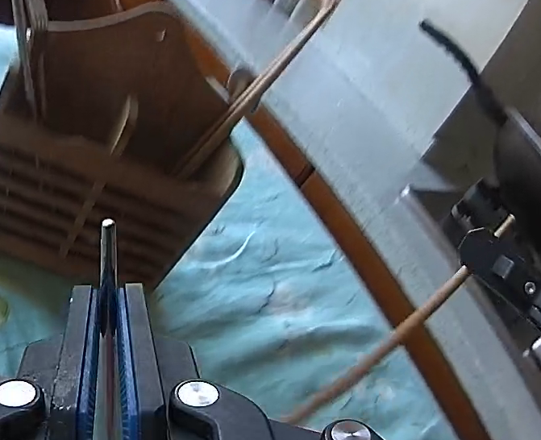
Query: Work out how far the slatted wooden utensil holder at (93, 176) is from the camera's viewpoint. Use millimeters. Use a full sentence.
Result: The slatted wooden utensil holder at (93, 176) lies at roughly 271 mm from the camera.
